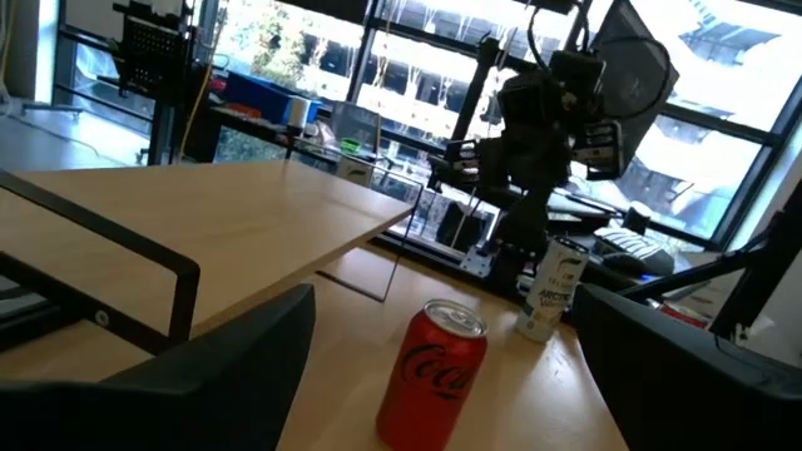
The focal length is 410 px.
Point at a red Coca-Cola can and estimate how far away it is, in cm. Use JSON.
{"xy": [444, 346], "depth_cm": 29.9}
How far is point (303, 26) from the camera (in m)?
3.31
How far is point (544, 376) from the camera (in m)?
0.52
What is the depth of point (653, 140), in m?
3.28
